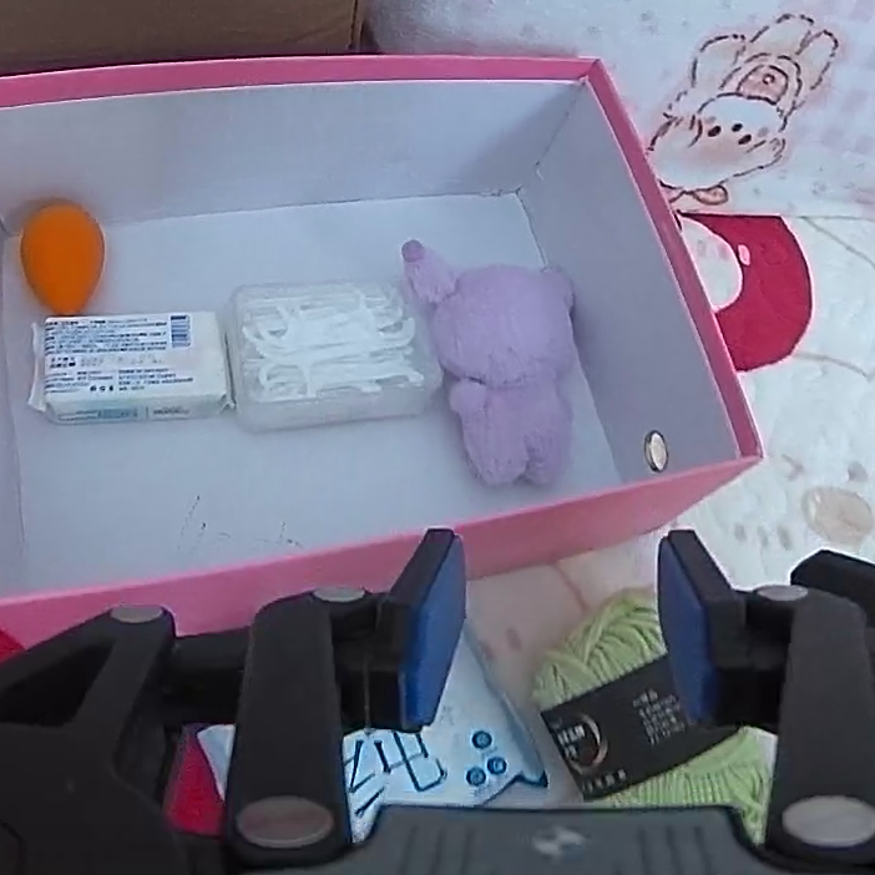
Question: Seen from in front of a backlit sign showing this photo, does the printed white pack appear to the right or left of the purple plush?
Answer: Left

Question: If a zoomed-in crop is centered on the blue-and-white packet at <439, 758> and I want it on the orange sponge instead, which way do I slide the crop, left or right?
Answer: Left

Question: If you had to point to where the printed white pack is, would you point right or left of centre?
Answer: Left

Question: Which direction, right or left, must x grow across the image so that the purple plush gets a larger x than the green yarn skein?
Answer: Left

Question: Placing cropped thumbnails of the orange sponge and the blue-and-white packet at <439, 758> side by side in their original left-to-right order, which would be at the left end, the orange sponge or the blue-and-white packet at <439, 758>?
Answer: The orange sponge

